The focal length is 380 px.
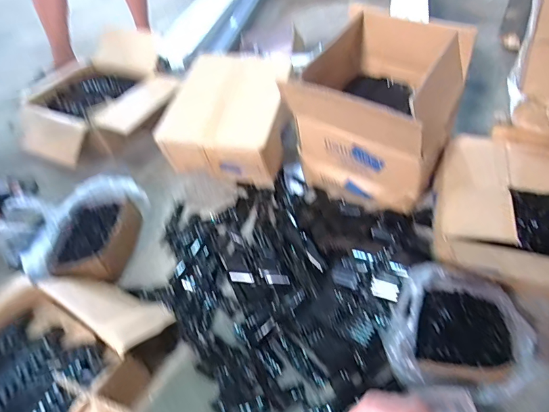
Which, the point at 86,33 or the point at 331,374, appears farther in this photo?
the point at 86,33

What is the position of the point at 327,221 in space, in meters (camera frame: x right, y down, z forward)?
(0.132, 0.035, 0.931)

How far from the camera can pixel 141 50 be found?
1.37 m

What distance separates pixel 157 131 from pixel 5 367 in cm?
54.3

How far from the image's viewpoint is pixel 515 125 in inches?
34.06

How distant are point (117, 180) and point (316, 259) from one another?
1.961 ft

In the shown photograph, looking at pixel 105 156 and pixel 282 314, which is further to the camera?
pixel 105 156

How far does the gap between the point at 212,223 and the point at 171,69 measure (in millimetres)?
641

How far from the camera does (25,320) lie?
852 millimetres

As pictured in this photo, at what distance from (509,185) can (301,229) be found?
0.47m

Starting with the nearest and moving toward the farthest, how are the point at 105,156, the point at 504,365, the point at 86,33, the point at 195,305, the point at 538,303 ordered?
the point at 504,365
the point at 538,303
the point at 195,305
the point at 105,156
the point at 86,33

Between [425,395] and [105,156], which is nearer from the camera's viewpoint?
[425,395]

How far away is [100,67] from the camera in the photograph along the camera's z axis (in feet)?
4.71

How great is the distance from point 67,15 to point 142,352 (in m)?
1.30

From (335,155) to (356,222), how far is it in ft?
0.57

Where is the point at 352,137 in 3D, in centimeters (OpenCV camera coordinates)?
(16.8, -14.7, 79.8)

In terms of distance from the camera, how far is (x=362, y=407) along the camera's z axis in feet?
1.32

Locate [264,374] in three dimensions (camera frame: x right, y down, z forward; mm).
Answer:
(-12, 317, 780)

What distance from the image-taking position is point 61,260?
3.210 ft

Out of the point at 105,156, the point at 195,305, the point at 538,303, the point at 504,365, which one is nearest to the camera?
the point at 504,365

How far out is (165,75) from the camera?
53.11 inches

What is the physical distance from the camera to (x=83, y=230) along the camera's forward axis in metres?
1.02

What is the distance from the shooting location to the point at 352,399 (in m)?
0.73
